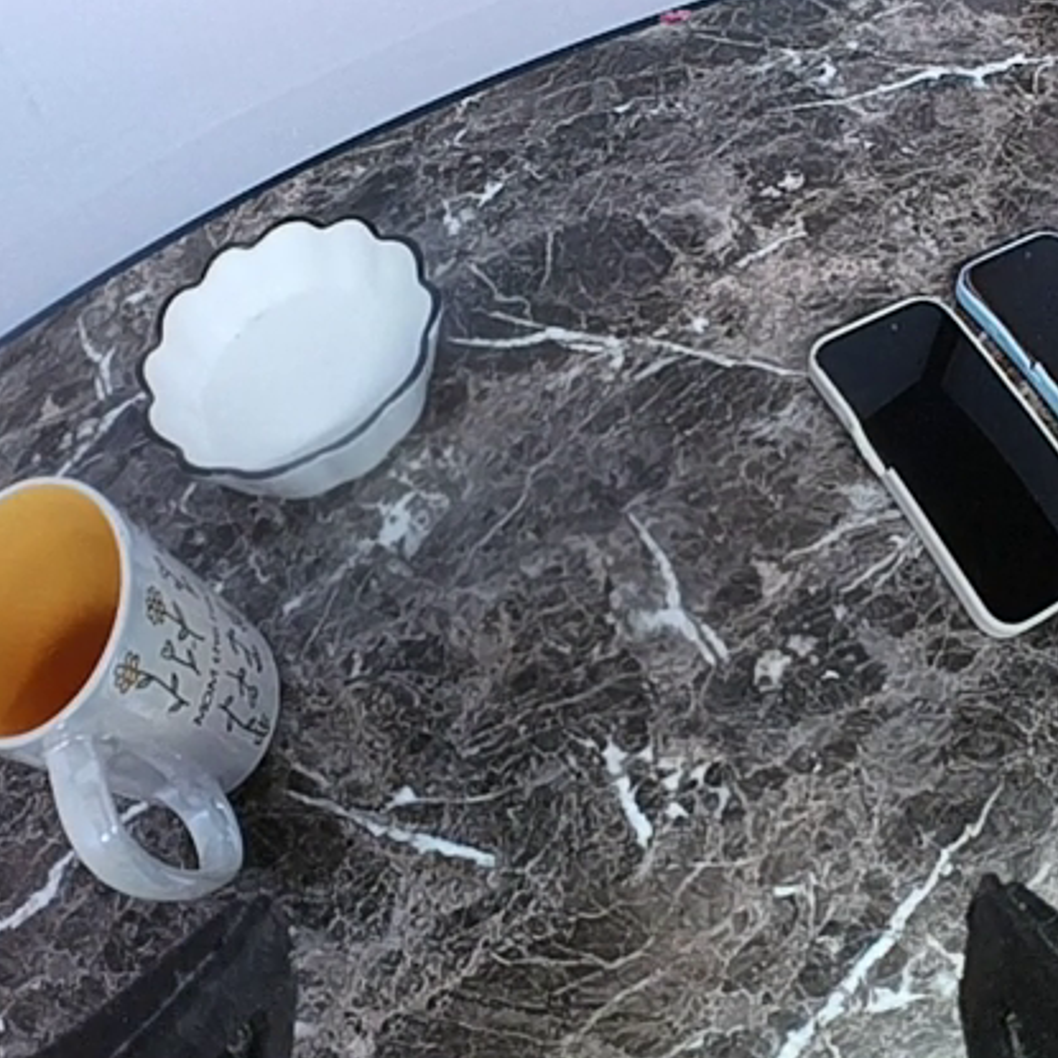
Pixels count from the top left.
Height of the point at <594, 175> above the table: 0 millimeters.
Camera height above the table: 315 millimeters.
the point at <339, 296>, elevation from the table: 16 millimeters.
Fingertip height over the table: 208 millimeters.
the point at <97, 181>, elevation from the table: 44 millimeters.
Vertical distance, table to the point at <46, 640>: 70 millimeters.
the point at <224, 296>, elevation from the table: 30 millimeters.
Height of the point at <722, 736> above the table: 0 millimeters.
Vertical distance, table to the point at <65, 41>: 132 millimeters.
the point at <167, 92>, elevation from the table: 73 millimeters.
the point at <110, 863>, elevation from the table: 98 millimeters.
